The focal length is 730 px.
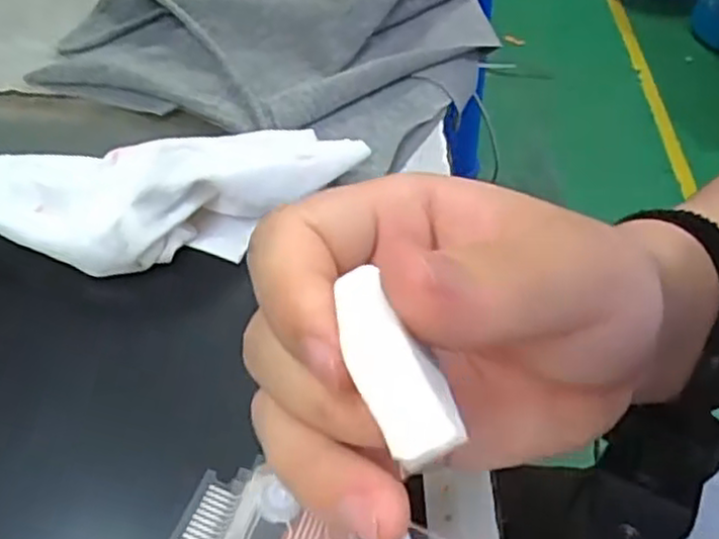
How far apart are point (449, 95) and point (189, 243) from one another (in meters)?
0.154

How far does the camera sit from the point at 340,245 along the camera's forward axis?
16.4 cm

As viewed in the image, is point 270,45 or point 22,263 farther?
point 270,45

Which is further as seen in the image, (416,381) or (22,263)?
(22,263)

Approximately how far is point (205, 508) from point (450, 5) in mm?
289

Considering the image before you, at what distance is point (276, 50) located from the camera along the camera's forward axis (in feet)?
1.097

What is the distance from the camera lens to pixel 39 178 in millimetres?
273

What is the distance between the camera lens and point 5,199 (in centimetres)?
26.8

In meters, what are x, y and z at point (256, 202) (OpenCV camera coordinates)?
(-0.039, -0.026, 0.277)

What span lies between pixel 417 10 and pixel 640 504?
10.11 inches

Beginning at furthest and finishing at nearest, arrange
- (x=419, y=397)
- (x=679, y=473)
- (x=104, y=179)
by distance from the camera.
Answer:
(x=104, y=179), (x=679, y=473), (x=419, y=397)

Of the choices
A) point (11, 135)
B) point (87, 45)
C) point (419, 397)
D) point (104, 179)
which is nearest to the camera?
point (419, 397)

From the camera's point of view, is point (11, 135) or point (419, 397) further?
point (11, 135)

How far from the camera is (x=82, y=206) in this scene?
265mm

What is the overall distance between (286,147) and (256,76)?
0.182 feet

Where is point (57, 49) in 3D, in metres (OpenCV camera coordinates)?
(-0.147, -0.107, 0.347)

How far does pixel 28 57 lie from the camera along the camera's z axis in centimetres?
34.1

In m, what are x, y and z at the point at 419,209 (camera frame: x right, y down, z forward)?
(0.014, -0.015, 0.175)

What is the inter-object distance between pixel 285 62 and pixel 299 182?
0.084 meters

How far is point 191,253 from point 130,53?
12.3 centimetres

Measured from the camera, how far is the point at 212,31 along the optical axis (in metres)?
0.339

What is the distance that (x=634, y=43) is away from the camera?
2.008 m

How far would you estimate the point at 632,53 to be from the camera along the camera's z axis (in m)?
2.045
